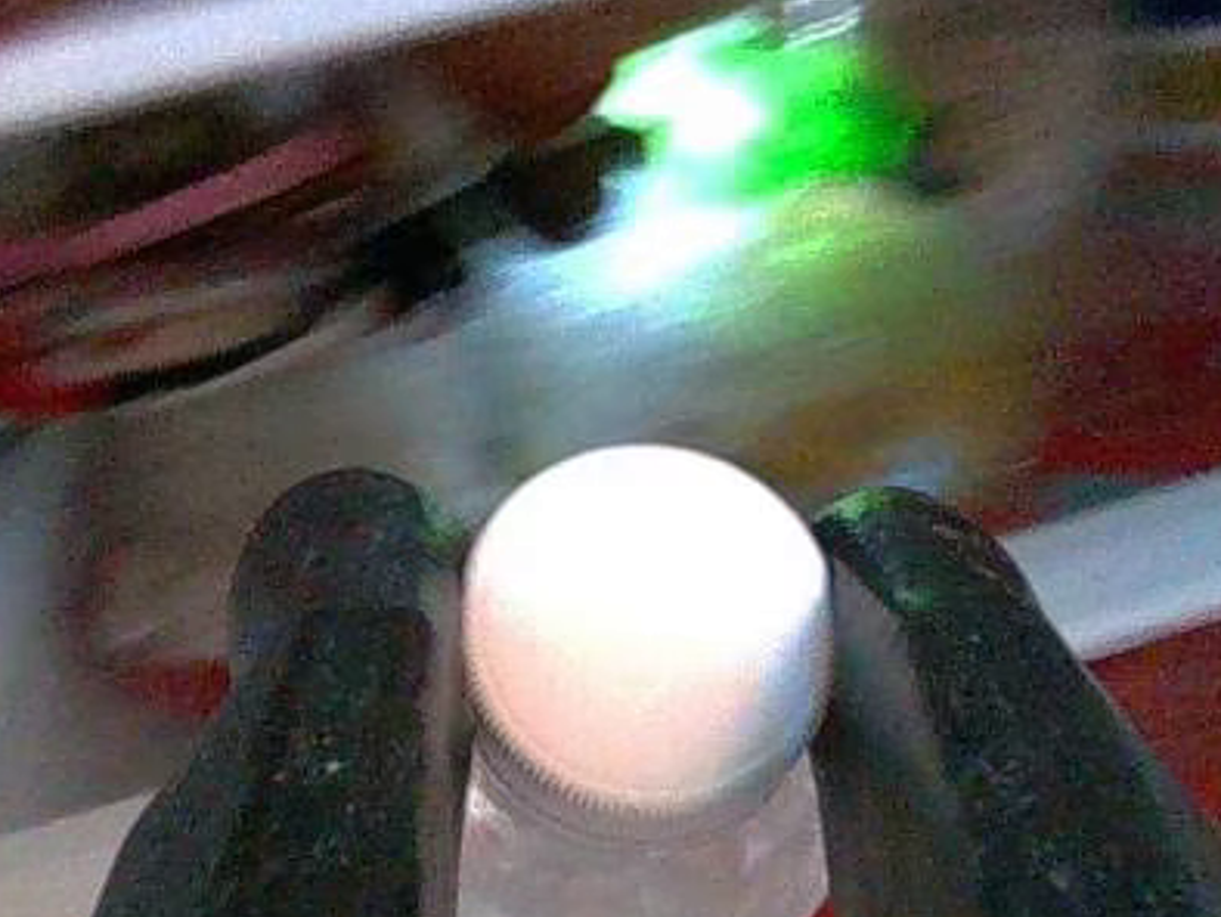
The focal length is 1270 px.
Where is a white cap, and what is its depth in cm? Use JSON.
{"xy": [643, 608], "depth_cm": 8.7}
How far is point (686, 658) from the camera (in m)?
0.086
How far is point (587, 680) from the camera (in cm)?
8.5
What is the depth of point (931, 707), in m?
0.069
